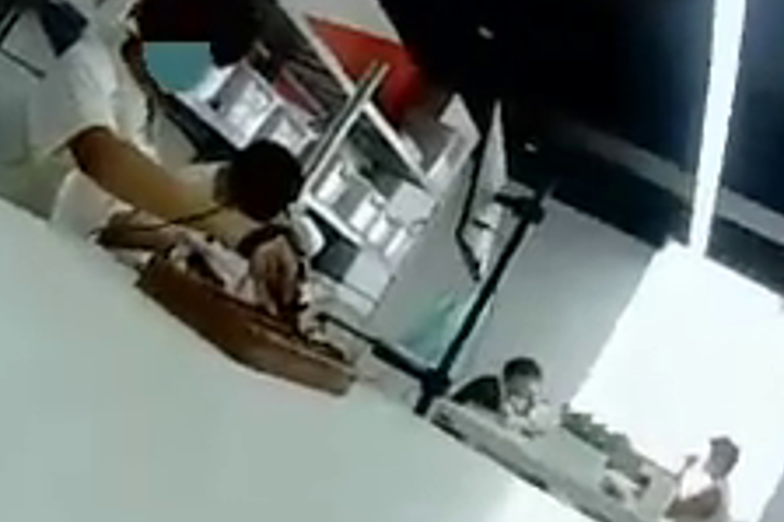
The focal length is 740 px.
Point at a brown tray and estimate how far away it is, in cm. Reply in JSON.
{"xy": [246, 334], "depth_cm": 98.7}
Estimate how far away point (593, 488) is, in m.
2.66
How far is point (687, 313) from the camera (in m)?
5.58
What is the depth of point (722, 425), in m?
5.26
